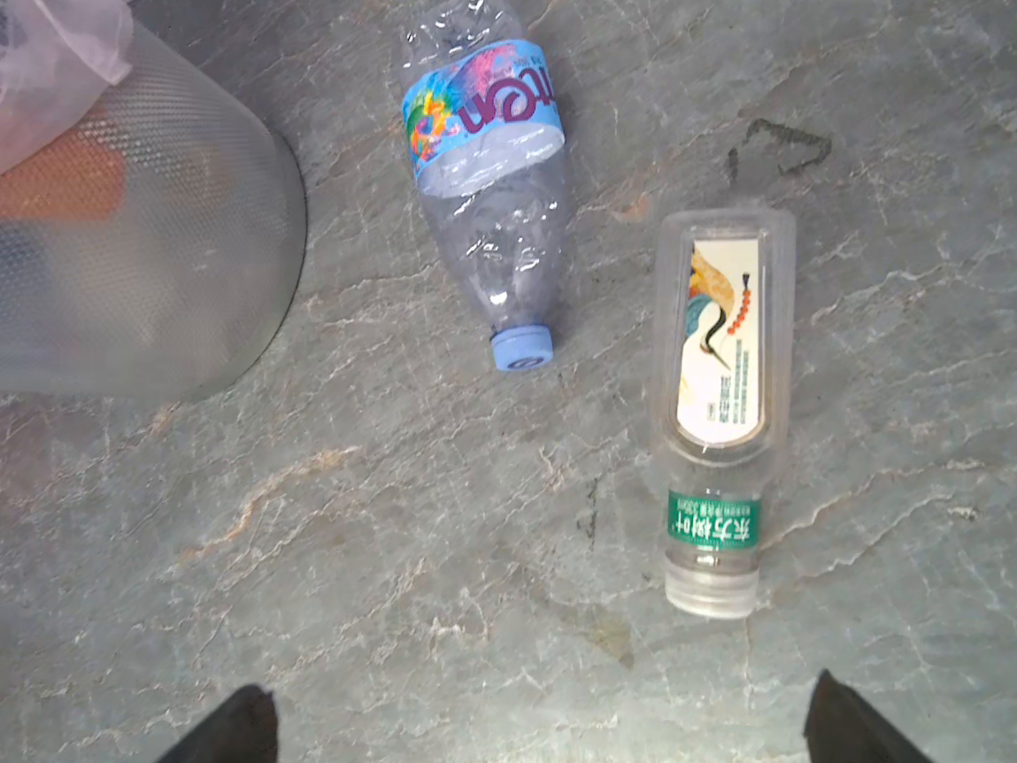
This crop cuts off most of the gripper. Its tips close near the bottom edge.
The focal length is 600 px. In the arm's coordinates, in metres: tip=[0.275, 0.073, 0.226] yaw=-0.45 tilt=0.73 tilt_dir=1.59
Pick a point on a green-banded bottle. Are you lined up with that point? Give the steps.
Green-banded bottle: pixel (717, 381)
Where the gripper would land if lowered vertically: (695, 581)
Error right in the image ≈ 0.014 m
Error up in the image ≈ 0.077 m
Image right, in the arm's axes = (cos(yaw), sin(yaw)) = (cos(-0.45), sin(-0.45)) = (0.900, -0.435)
Image up, in the arm's axes = (-sin(yaw), cos(yaw)) = (0.435, 0.900)
Move = error right × image right + error up × image up = 0.014 × (0.900, -0.435) + 0.077 × (0.435, 0.900) = (0.046, 0.063) m
Target = tip + move = (0.275, 0.073) + (0.046, 0.063) = (0.321, 0.136) m
Length of the move = √(0.046² + 0.063²) = 0.078 m
Lined up (within 0.02 m)? 0.078 ≥ 0.02, so no
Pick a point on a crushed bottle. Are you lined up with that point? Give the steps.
Crushed bottle: pixel (492, 172)
Where the gripper would land if lowered vertically: (695, 581)
Error right in the image ≈ -0.095 m
Error up in the image ≈ 0.190 m
Image right, in the arm's axes = (cos(yaw), sin(yaw)) = (cos(-0.45), sin(-0.45)) = (0.900, -0.435)
Image up, in the arm's axes = (-sin(yaw), cos(yaw)) = (0.435, 0.900)
Move = error right × image right + error up × image up = -0.095 × (0.900, -0.435) + 0.190 × (0.435, 0.900) = (-0.003, 0.212) m
Target = tip + move = (0.275, 0.073) + (-0.003, 0.212) = (0.272, 0.285) m
Length of the move = √((-0.003)² + 0.212²) = 0.212 m
Lined up (within 0.02 m)? 0.212 ≥ 0.02, so no
